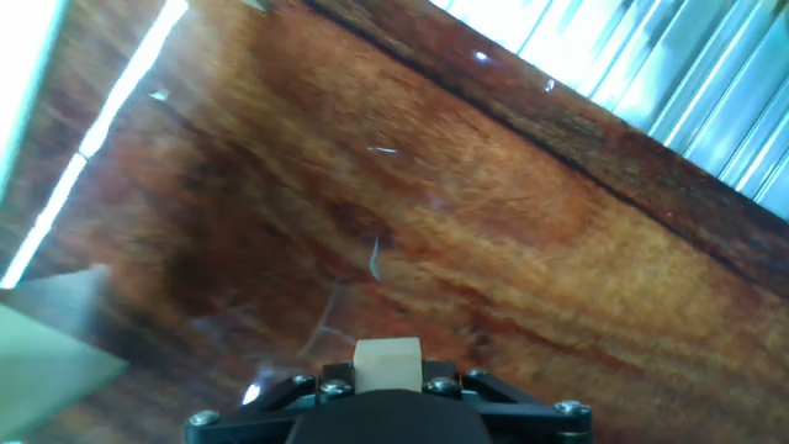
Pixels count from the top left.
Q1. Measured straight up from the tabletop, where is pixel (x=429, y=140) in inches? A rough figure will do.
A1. 0 inches

